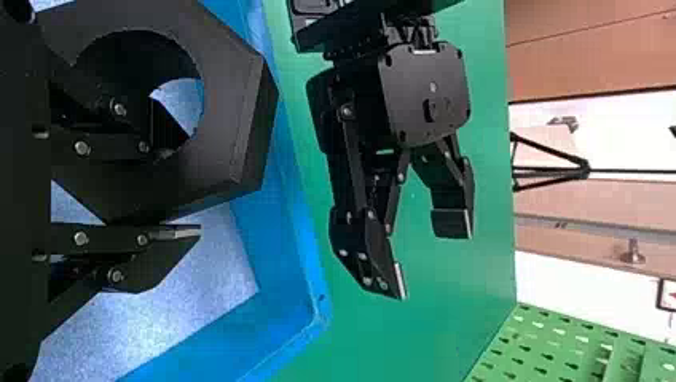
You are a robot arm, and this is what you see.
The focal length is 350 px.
Prompt: What's the depth of point [190, 296] in this frame?
Response: 31.4 centimetres.

Prompt: What's the straight distance from point [431, 96] over to point [370, 182]?
Response: 5.7 centimetres.

Prompt: Where along the depth axis is point [247, 245], counting from the camera?
Response: 34.4 centimetres.

Prompt: how far away is point [370, 182] from the camera in this shot
Response: 18.7 centimetres.

Prompt: Quick one: point [431, 96] or point [439, 180], which is farther out from the camera?
Response: Point [439, 180].

Prompt: Which is closer to the camera if you compare point [506, 166] and point [356, 258]?
Response: Point [356, 258].

Prompt: What's the as-the-crow-flies distance from point [190, 296] to point [247, 245]?
Response: 6.9 centimetres.

